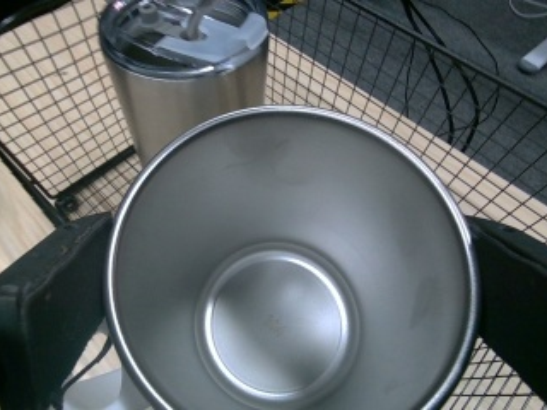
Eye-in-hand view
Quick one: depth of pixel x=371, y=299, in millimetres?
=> 105 millimetres
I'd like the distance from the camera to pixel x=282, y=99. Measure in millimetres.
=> 404 millimetres
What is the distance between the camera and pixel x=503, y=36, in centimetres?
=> 148 centimetres
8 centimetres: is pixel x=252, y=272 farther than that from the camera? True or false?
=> True
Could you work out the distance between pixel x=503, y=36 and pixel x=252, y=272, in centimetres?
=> 176 centimetres
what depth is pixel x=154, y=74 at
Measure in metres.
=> 0.16 metres
